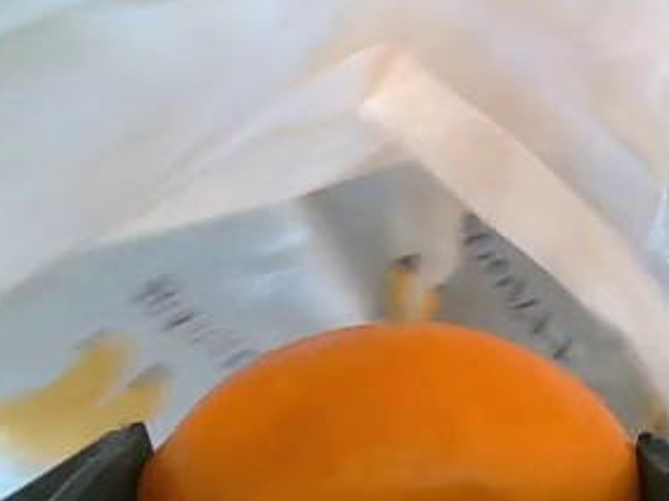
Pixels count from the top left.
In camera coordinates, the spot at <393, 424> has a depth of 12.0 centimetres.
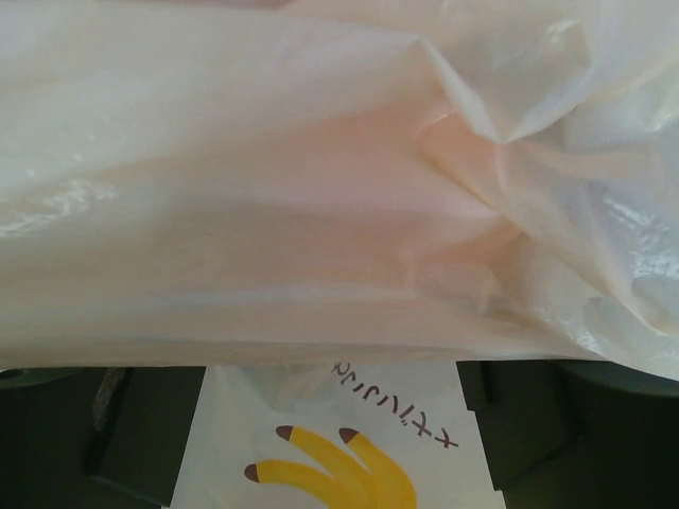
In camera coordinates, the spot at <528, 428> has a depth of 9.2 centimetres.
